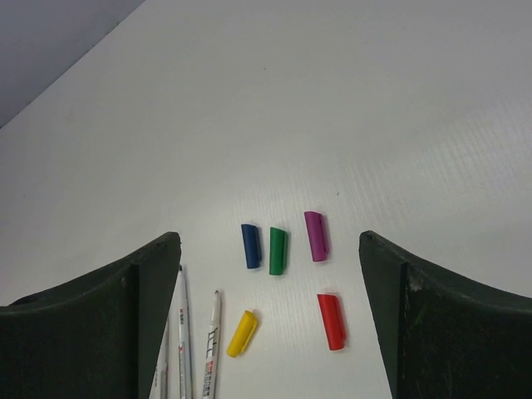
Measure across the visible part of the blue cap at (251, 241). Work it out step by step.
Actual size ~ 4.0 cm
Endpoints: (249, 224), (255, 268)
Size in the image = sqrt((255 - 249)**2 + (268 - 224)**2) = 44 px
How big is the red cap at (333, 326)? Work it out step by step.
Actual size ~ 4.0 cm
Endpoints: (327, 295), (339, 349)
Size in the image = sqrt((339 - 327)**2 + (349 - 295)**2) = 55 px
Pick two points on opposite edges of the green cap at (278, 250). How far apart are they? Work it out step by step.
Actual size ~ 3.9 cm
Endpoints: (277, 274), (279, 229)
Size in the image = sqrt((279 - 277)**2 + (274 - 229)**2) = 45 px
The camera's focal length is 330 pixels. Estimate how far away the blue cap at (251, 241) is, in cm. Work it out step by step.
Distance = focal length * actual size / size in the image = 330 * 4.0 / 44 = 30.0 cm
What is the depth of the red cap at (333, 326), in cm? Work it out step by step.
Distance = focal length * actual size / size in the image = 330 * 4.0 / 55 = 24.0 cm
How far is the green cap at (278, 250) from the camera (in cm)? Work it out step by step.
Distance = focal length * actual size / size in the image = 330 * 3.9 / 45 = 28.6 cm
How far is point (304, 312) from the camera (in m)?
0.27
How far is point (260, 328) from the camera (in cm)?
28.4
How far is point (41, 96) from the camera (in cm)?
64.1
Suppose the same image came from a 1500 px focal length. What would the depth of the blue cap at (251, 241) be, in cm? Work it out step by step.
Distance = focal length * actual size / size in the image = 1500 * 4.0 / 44 = 136.4 cm
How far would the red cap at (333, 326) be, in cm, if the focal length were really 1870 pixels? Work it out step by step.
Distance = focal length * actual size / size in the image = 1870 * 4.0 / 55 = 136.0 cm
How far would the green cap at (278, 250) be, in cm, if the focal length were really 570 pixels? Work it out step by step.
Distance = focal length * actual size / size in the image = 570 * 3.9 / 45 = 49.4 cm
